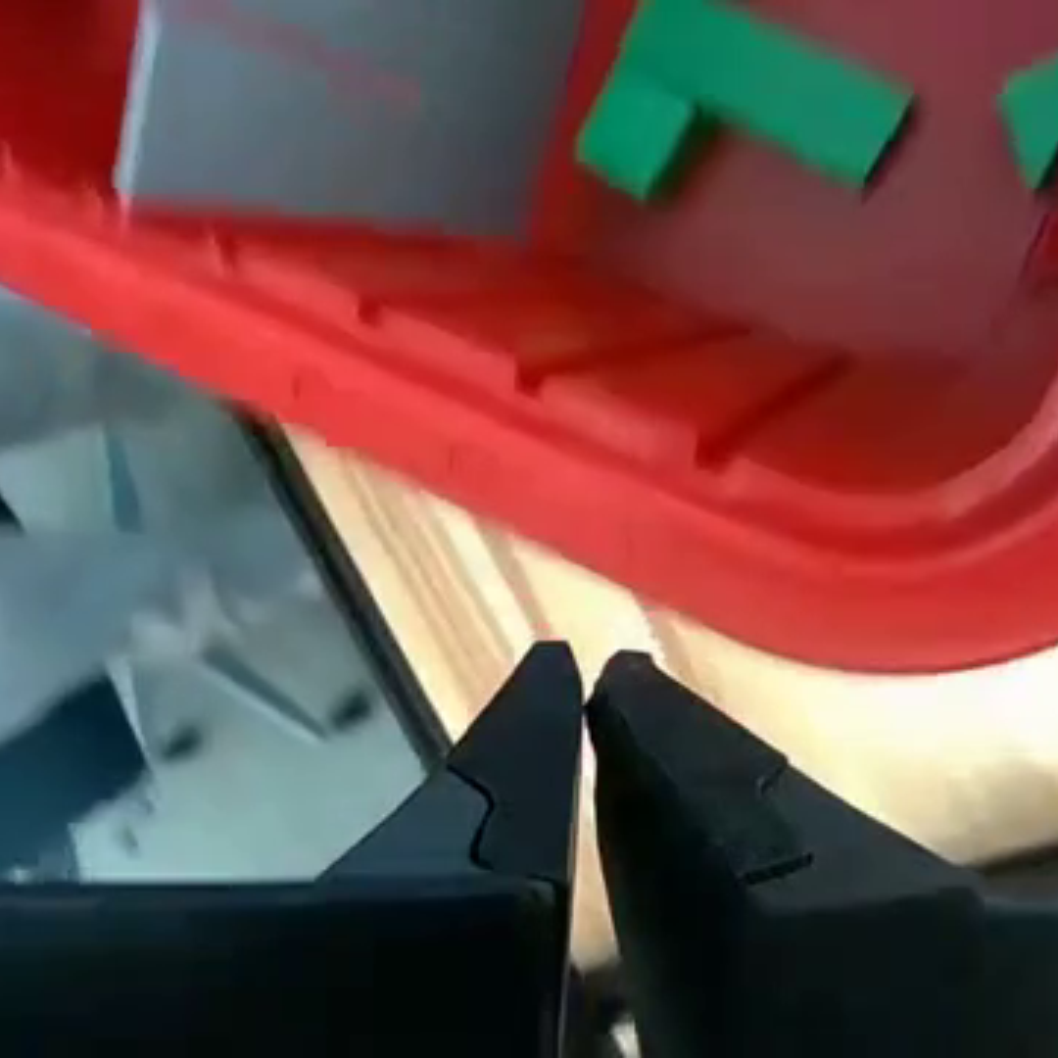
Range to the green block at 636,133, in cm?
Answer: Its depth is about 28.6cm.
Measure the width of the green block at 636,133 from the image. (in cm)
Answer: It measures about 3.0cm.
